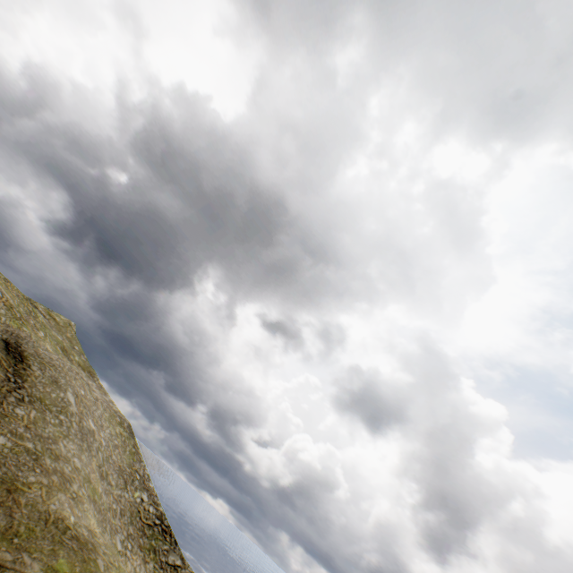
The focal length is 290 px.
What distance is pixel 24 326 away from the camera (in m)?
35.2

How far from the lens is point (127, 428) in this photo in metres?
45.1

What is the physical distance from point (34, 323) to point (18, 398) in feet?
75.6

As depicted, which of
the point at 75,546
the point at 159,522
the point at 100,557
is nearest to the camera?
the point at 75,546

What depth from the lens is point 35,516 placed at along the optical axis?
17062mm

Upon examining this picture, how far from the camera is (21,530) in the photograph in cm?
1584

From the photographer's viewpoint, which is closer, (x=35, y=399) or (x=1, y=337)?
(x=35, y=399)

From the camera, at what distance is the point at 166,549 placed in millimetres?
34062

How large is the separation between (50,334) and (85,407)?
21.5m

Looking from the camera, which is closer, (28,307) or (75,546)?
(75,546)

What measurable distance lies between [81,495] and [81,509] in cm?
156

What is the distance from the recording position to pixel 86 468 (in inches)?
1064

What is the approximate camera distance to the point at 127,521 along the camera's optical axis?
31.9m

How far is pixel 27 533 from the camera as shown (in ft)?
52.2

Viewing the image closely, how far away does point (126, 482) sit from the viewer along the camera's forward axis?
35.7 metres

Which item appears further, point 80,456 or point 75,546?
point 80,456

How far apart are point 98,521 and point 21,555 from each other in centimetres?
1171

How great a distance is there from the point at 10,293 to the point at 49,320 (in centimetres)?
1689

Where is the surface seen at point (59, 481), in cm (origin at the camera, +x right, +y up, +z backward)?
(-1671, -1434, -2109)

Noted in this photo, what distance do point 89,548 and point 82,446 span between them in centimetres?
1285

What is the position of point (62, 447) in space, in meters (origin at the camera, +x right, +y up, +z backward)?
(-19.14, -13.72, -24.45)

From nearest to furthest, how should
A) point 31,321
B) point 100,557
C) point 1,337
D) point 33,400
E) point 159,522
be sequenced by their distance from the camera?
point 100,557, point 33,400, point 1,337, point 159,522, point 31,321

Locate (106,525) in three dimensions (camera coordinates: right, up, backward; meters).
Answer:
(-16.75, -22.26, -26.73)
